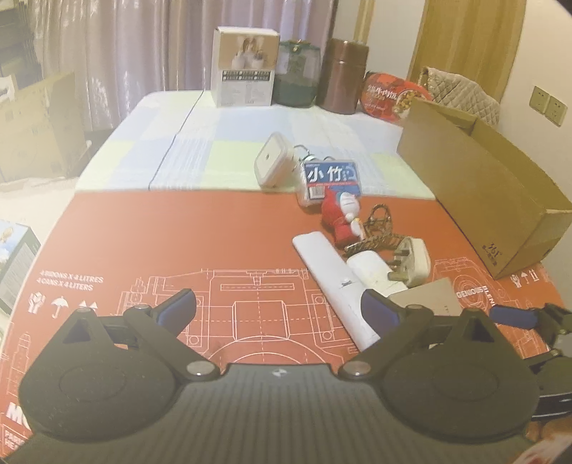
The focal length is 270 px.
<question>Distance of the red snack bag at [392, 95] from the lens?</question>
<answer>23.7 in</answer>
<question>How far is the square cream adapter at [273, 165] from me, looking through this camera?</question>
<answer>13.1 in</answer>
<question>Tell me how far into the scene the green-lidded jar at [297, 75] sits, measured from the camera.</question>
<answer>21.7 in</answer>
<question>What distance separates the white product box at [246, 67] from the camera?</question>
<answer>19.9 in</answer>
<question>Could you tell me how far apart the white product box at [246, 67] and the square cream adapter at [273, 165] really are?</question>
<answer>12.8 in</answer>
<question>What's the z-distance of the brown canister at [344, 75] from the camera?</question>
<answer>22.0 in</answer>
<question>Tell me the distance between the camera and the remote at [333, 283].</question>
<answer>9.6 in</answer>
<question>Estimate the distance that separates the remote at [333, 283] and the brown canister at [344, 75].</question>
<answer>21.0 in</answer>
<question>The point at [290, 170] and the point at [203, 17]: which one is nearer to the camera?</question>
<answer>the point at [290, 170]</answer>
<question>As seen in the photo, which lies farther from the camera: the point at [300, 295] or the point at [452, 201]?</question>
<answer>the point at [452, 201]</answer>
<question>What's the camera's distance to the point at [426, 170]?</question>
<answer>16.7 in</answer>
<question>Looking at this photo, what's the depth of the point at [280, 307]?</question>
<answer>9.3 in</answer>
